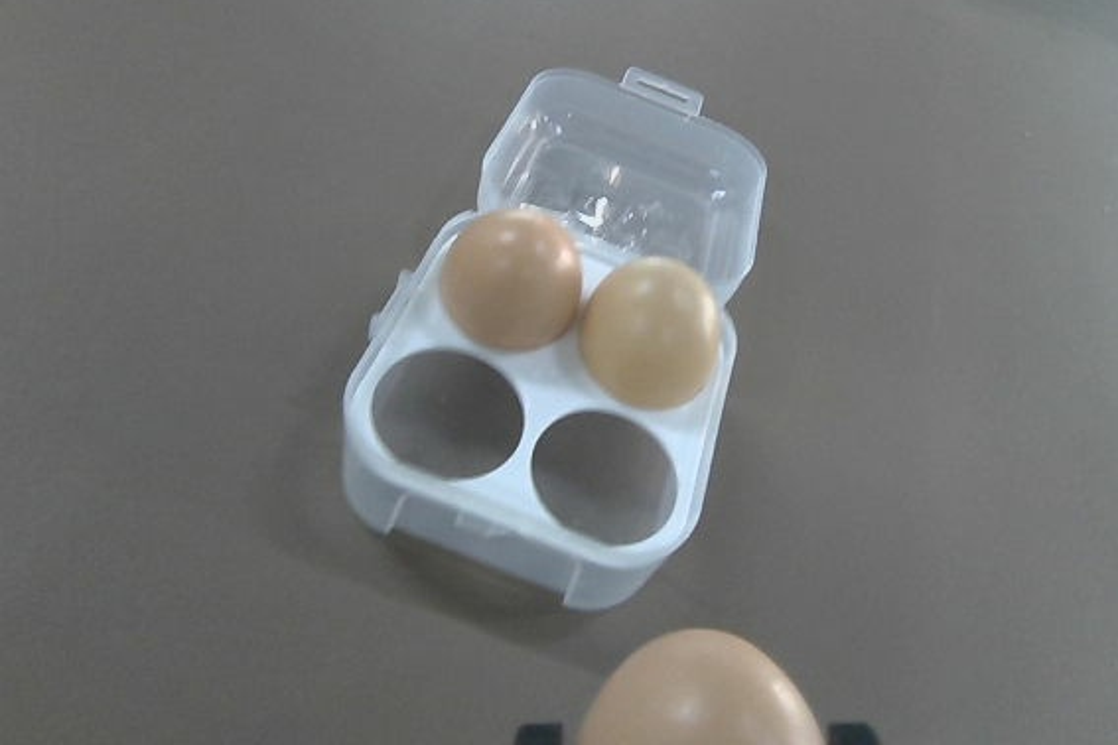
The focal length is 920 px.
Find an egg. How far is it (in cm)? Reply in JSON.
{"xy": [509, 286], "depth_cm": 25.8}
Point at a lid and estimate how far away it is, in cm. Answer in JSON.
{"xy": [641, 174], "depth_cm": 38.6}
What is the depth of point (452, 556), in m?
0.256
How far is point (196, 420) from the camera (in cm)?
25.9
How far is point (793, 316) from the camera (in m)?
0.363
